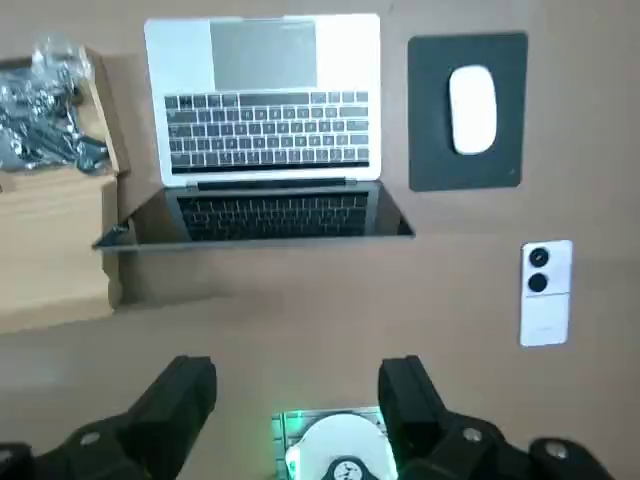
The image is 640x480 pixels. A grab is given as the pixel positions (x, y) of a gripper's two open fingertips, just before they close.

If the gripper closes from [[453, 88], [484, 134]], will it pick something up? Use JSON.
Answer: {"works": false, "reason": "too_narrow"}

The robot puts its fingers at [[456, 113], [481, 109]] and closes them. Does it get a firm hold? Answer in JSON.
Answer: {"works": false, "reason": "too_narrow"}

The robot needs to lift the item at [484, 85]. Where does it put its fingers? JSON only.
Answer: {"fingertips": [[436, 112], [501, 105]]}

